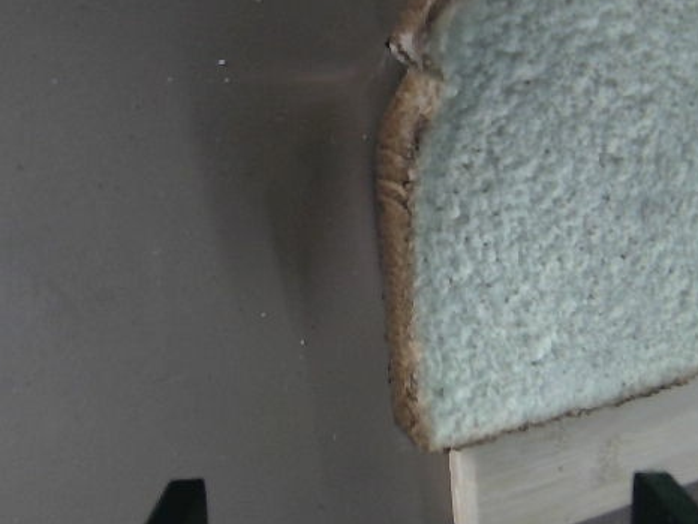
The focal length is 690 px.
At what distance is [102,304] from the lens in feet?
0.60

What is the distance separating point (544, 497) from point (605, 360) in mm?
61

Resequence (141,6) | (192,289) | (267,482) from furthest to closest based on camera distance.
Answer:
(267,482)
(192,289)
(141,6)

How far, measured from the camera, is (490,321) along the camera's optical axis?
188 mm

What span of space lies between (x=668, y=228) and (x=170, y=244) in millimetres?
136

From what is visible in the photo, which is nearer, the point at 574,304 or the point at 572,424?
the point at 574,304

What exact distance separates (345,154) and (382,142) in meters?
0.02

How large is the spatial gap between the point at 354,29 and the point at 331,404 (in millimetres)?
111

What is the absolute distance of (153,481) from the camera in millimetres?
207

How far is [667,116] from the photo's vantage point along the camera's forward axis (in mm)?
175

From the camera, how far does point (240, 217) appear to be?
0.18m

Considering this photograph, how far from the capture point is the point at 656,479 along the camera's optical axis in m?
0.14

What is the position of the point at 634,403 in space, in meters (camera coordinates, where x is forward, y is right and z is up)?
(0.231, 0.095, -0.047)

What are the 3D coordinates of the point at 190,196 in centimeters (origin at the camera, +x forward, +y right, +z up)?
(17.8, -4.0, 1.7)

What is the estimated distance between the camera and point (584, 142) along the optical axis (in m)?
0.17

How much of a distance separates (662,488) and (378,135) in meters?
0.11

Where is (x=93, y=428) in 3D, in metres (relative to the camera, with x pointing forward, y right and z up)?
(0.196, -0.071, -0.046)

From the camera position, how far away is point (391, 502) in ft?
0.78

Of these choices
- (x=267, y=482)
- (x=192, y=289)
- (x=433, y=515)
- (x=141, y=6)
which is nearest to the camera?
(x=141, y=6)

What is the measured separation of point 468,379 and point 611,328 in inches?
1.77

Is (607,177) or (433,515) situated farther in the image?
(433,515)

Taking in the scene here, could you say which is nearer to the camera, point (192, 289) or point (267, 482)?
point (192, 289)

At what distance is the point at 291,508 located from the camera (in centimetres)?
22.6
